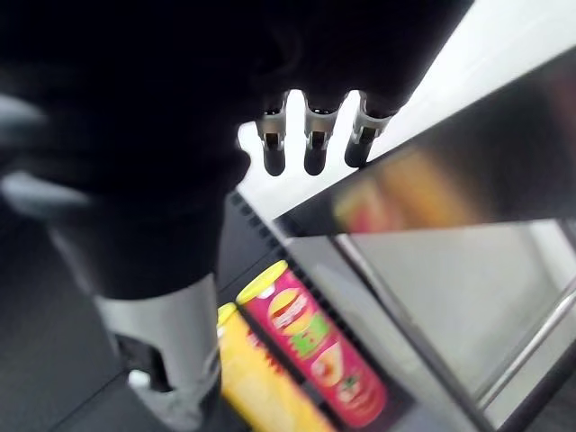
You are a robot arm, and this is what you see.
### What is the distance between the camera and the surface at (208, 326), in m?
0.092 m

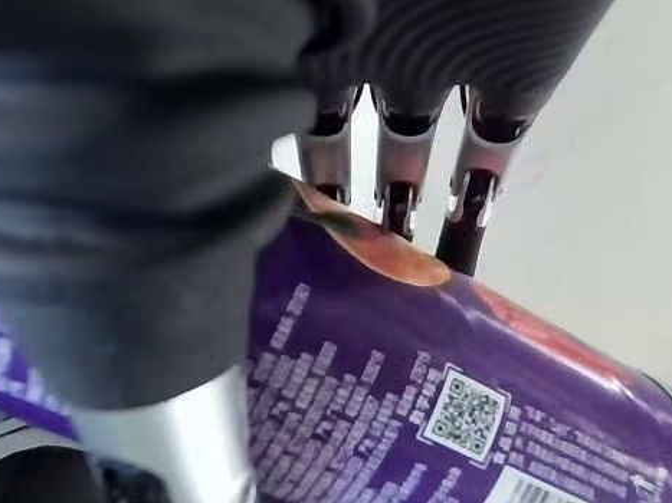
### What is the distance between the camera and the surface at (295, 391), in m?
0.082 m

